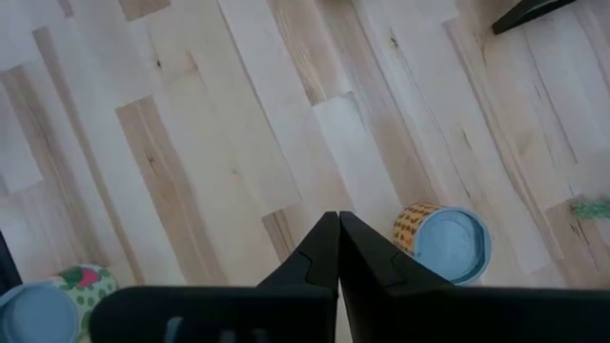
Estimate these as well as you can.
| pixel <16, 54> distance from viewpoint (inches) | 11.7 |
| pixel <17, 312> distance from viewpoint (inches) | 9.5 |
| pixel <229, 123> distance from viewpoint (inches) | 11.9 |
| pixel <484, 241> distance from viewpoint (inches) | 9.8 |
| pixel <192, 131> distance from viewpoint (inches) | 11.9 |
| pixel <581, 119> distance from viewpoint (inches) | 12.3 |
